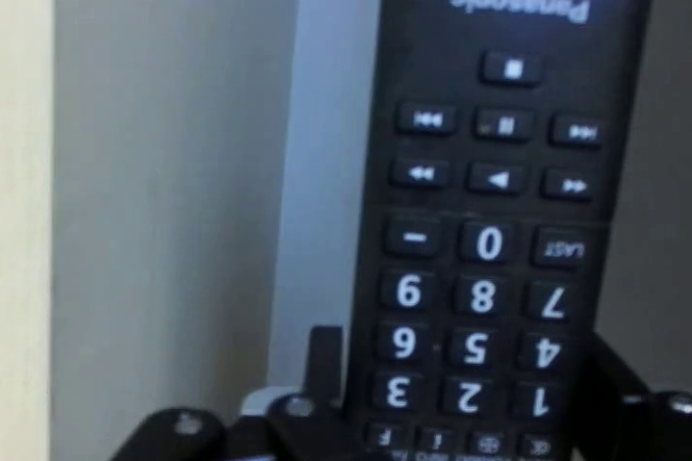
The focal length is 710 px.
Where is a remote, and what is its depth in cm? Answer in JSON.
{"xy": [499, 207], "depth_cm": 13.9}
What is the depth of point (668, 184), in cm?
27.6
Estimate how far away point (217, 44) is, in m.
0.20
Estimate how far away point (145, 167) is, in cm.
17.0
